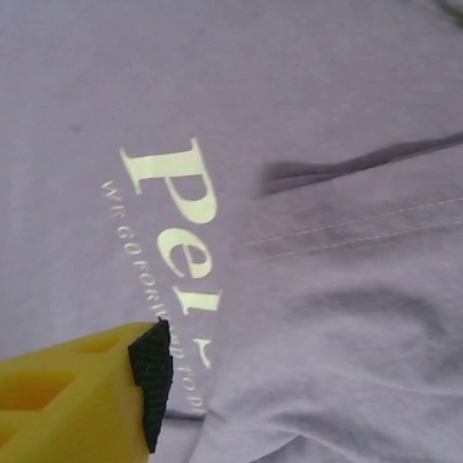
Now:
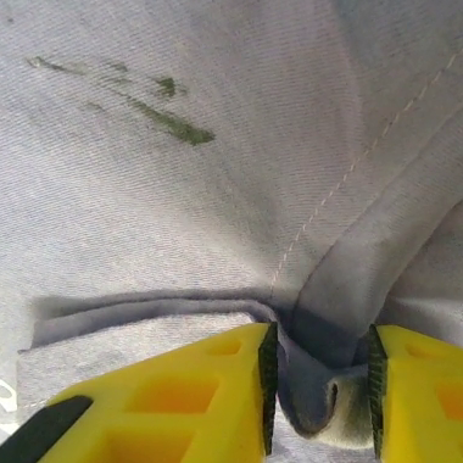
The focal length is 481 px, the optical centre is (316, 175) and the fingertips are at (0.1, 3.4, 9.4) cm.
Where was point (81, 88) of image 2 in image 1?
out of view
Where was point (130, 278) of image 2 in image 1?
[364, 150]
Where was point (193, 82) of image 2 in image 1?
out of view
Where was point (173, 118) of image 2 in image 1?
[460, 11]
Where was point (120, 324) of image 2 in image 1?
[341, 176]
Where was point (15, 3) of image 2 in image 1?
out of view
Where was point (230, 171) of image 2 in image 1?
out of view
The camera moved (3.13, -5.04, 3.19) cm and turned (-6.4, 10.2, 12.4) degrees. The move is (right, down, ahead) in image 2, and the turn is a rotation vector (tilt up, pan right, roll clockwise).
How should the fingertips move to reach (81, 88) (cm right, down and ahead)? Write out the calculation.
In image 1: out of view, so can't triangulate
Estimated depth ≈ 9.0 cm
Right of the camera = (x - centre x) · depth / focal length = (81 - 316) · 9.0 / 481 = -4.4 cm
Down from the camera = (y - centre y) · depth / focal length = (88 - 175) · 9.0 / 481 = -1.6 cm
Offset = (right, down, depth) - fingertips = (-4.4, -1.6, 9.0) - (0.1, 3.4, 9.4) = (-4.5, -5.0, -0.4) cm
Is that point where the fingertips would close? no
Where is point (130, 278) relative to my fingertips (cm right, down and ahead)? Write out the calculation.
In image 1: (364, 150)
Lens distortion: small
Corrected for the turn = (364, 150) rotated by (6.4, -10.2, -12.4) degrees = (266, 95)
Disparity in y = 95 - 278 = -183 px
Pixels from centre = 95 - 175 = -80 px
Depth = (focal length · move down - pixels from centre · move ahead) / disparity = (481 · (-5.04) - (-80) · 3.19) / (-183) = (-2424.24 - (-255.2)) / (-183) = -2169.04 / (-183) = 11.9 cm
Right of the camera = (x - centre x) · depth / focal length = (130 - 316) · 11.9 / 481 = -4.6 cm
Down from the camera = (y - centre y) · depth / focal length = (278 - 175) · 11.9 / 481 = 2.5 cm
Offset = (right, down, depth) - fingertips = (-4.6, 2.5, 11.9) - (0.1, 3.4, 9.4) = (-4.7, -0.9, 2.5) cm
Is that point where the fingertips would close? no
